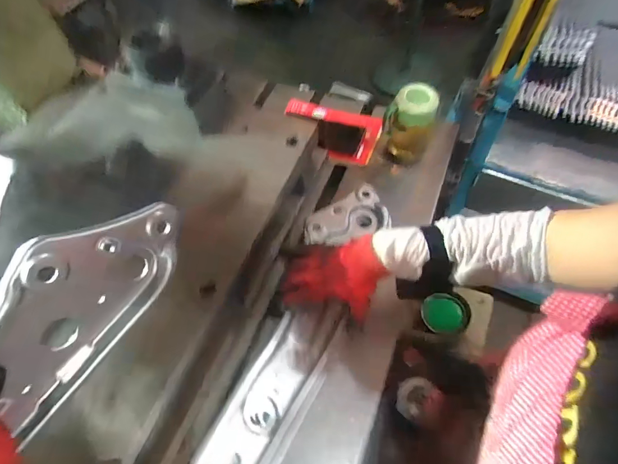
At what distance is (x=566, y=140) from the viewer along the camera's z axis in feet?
3.248

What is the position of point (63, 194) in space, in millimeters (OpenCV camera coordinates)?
(-261, -40, 392)

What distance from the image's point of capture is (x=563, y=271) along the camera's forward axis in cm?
39.7

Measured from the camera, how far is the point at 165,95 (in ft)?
1.701

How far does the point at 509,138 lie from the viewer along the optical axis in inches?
40.98

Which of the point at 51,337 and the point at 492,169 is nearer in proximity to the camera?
the point at 51,337

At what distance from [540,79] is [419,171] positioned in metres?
0.582

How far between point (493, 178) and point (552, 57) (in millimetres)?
318

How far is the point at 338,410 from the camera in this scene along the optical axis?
47.1cm

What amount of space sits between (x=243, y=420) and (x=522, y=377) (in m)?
0.325

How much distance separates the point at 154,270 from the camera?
34.8 cm

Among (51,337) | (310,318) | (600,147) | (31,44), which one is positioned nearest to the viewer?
(51,337)

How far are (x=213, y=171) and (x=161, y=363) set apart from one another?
0.913 ft

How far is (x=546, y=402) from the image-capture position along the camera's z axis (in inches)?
9.23

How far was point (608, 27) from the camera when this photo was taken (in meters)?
1.141

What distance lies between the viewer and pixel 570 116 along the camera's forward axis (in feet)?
3.218

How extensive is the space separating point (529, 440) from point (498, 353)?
409 millimetres

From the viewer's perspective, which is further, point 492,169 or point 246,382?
point 492,169

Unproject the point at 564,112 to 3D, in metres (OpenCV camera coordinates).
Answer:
(0.680, -0.320, 0.984)

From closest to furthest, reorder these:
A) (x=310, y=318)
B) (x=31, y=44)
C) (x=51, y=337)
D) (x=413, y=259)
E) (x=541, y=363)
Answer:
1. (x=541, y=363)
2. (x=51, y=337)
3. (x=413, y=259)
4. (x=310, y=318)
5. (x=31, y=44)

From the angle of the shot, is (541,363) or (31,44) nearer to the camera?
(541,363)

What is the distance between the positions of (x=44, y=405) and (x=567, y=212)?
1.738 feet

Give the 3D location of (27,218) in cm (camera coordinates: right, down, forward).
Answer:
(-27.3, -1.3, 35.9)
